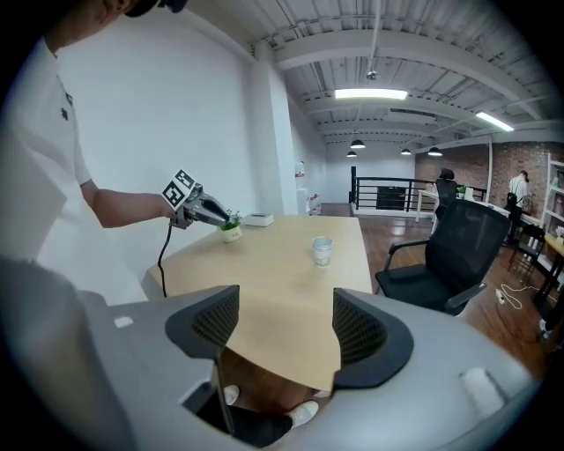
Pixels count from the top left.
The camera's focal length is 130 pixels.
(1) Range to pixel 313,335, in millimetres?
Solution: 256
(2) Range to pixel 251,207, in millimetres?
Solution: 1387
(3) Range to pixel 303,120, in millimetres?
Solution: 2980
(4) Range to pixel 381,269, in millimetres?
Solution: 1335
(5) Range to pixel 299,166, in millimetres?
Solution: 2074
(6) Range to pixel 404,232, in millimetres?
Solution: 2003
